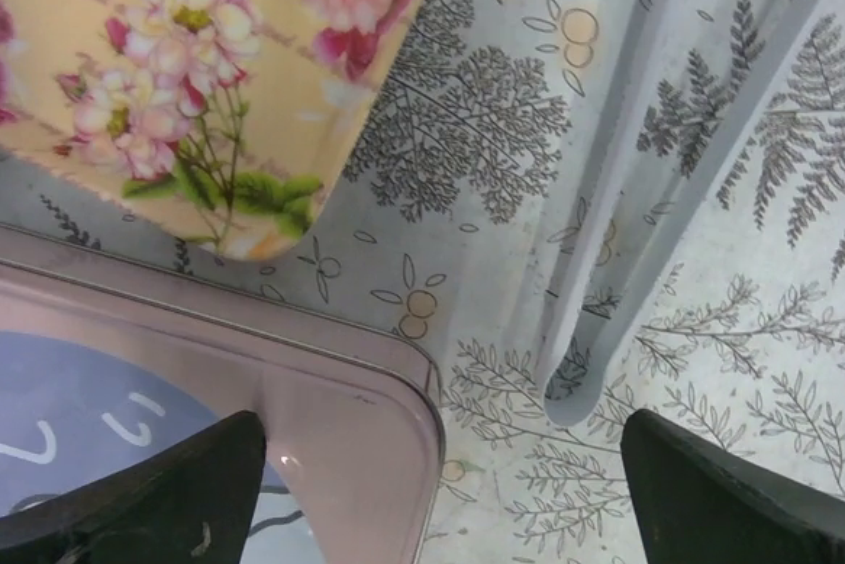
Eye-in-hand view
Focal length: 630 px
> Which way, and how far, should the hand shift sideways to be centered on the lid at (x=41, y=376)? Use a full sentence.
Seen from the wrist camera, the lid at (x=41, y=376) is offset from the fingertips by 3.7 in to the left.
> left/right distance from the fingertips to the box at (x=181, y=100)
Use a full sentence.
Lining my fingers up with the box at (x=181, y=100) takes a sideways move of 3.1 in to the left.
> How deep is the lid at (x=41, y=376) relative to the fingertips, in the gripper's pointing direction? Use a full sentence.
Projected onto the approach axis, the distance from the fingertips to the lid at (x=41, y=376) comes to 0.3 in.
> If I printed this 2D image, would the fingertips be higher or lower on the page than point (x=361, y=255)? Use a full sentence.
The fingertips are lower in the 2D image.
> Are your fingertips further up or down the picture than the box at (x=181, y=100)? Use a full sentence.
The fingertips are further down in the picture.
